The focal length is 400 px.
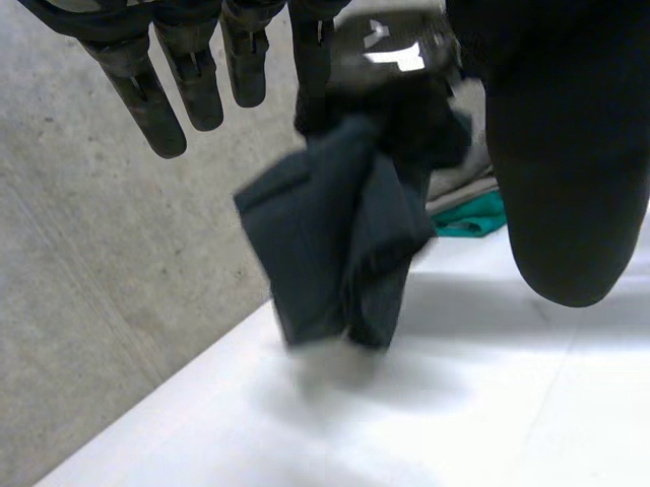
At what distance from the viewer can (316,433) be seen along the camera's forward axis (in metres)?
0.359

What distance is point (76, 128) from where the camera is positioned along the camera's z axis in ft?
1.931

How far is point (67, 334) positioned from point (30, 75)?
0.371m

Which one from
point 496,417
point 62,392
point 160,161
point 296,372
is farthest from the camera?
point 160,161

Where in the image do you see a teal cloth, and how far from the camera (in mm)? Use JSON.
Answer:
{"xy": [466, 216], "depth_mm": 598}

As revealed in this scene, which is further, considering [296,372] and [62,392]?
[62,392]

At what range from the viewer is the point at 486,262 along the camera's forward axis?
49.9 cm

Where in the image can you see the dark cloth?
(335,245)

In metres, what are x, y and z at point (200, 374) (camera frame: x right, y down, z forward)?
(-0.189, 0.193, 0.598)

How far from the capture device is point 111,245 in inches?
23.90

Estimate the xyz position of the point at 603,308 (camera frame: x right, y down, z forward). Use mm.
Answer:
(237, 53, 337)

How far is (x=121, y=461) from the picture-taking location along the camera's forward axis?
47.6 cm

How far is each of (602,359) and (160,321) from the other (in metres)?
0.591

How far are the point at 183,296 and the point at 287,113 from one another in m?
0.427

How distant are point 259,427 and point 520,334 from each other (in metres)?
0.269

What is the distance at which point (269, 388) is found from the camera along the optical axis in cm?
46.7

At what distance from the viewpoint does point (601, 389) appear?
0.271m

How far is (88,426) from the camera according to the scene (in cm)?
57.2

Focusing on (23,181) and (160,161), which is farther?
(160,161)
